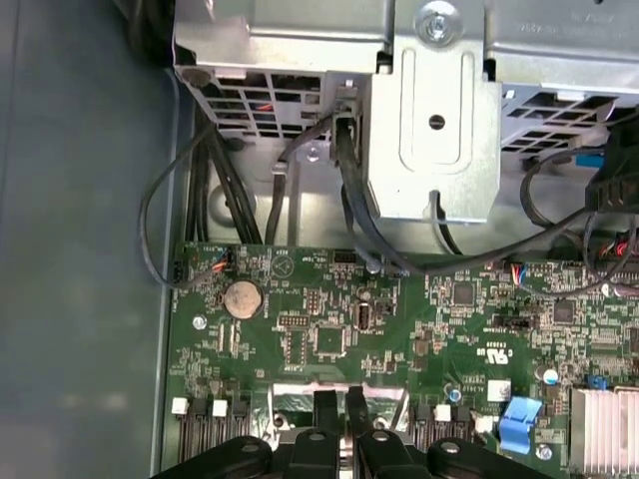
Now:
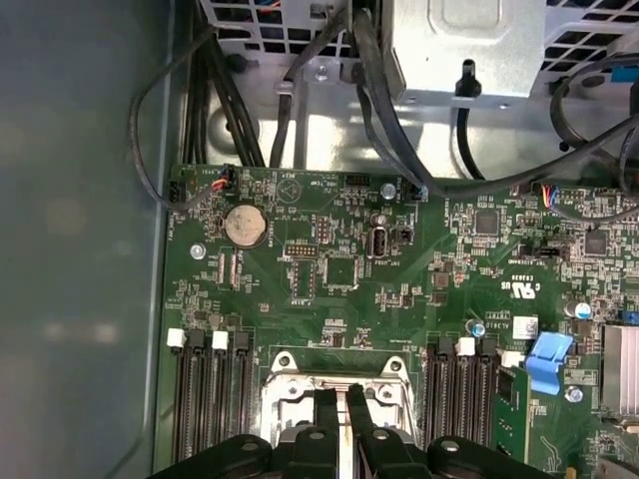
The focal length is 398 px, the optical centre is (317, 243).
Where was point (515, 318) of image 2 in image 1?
[490, 382]
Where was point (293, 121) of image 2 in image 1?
[286, 197]
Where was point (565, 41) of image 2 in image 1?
[531, 135]
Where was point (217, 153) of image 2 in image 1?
[217, 225]
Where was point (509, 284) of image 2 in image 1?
[484, 351]
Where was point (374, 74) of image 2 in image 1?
[355, 194]
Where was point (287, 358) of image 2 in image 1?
[280, 420]
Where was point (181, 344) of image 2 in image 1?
[184, 411]
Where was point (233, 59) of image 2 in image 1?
[231, 141]
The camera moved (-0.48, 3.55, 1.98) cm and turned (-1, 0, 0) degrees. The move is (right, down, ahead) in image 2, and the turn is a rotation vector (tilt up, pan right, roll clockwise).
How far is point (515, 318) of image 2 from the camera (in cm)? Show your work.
Match in image 1: (490, 382)
Lens distortion: small
Without the rotation = (490, 382) rotated by (1, 0, 0) degrees = (489, 374)
Parallax in y = 374 - 318 = 56 px
Pixels from centre = 374 - 243 = 131 px
Depth = (focal length · move down - pixels from centre · move ahead) / parallax = (398 · 3.55 - 131 · 1.98) / 56 = (1412.9 - 259.38) / 56 = 1153.52 / 56 = 20.6 cm
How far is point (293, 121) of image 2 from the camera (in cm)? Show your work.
Match in image 1: (286, 197)
Lens distortion: small
Without the rotation = (286, 197) rotated by (1, 0, 0) degrees = (286, 190)
Parallax in y = 190 - 121 = 69 px
Pixels from centre = 190 - 243 = -53 px
Depth = (focal length · move down - pixels from centre · move ahead) / parallax = (398 · 3.55 - (-53) · 1.98) / 69 = (1412.9 - (-104.94)) / 69 = 1517.84 / 69 = 22.0 cm
